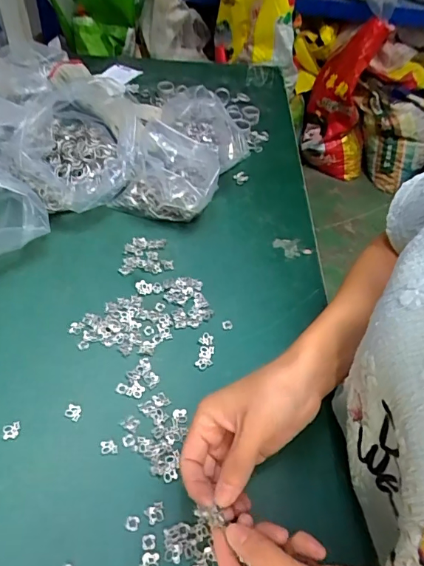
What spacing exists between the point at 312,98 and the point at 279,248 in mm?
1417

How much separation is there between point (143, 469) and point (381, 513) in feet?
0.595

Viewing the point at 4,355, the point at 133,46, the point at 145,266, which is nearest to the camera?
the point at 4,355

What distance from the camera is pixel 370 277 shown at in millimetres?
393

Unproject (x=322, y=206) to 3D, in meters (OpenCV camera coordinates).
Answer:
(0.420, -0.291, 1.694)

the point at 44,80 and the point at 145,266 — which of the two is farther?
the point at 44,80

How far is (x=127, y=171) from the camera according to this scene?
0.530 m

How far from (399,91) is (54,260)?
1662mm

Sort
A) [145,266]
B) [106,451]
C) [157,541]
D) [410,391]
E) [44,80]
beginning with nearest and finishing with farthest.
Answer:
1. [410,391]
2. [157,541]
3. [106,451]
4. [145,266]
5. [44,80]

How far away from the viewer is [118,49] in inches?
68.07

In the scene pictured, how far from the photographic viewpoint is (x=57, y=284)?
1.567ft

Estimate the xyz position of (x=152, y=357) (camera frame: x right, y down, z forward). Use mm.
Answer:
(-57, 72, 429)

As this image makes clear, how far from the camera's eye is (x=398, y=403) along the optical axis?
0.783 ft

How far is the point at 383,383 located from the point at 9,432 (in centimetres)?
30.2

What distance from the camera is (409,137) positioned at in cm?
175.0

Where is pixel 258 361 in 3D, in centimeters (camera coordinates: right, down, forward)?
(4.7, 7.9, 44.7)

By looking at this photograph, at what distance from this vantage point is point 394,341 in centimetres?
24.6

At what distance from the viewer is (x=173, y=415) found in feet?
1.287

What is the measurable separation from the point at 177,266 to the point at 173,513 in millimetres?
255

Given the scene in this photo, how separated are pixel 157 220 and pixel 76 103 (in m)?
0.180

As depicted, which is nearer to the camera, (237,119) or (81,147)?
(81,147)

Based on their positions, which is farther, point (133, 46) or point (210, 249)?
point (133, 46)

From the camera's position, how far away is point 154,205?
1.772 ft
